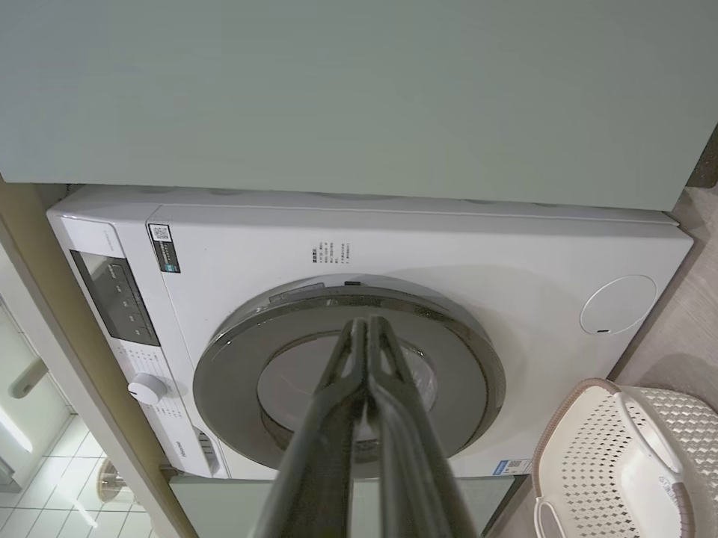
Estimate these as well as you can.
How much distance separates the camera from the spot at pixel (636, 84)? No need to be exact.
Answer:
That's 14 inches.
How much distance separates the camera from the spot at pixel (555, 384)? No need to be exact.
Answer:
That's 24 inches.
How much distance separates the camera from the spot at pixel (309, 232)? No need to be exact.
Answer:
That's 17 inches.
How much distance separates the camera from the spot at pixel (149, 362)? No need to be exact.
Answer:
That's 22 inches.
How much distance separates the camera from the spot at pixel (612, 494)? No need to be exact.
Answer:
That's 23 inches.
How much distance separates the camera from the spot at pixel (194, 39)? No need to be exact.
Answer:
That's 13 inches.
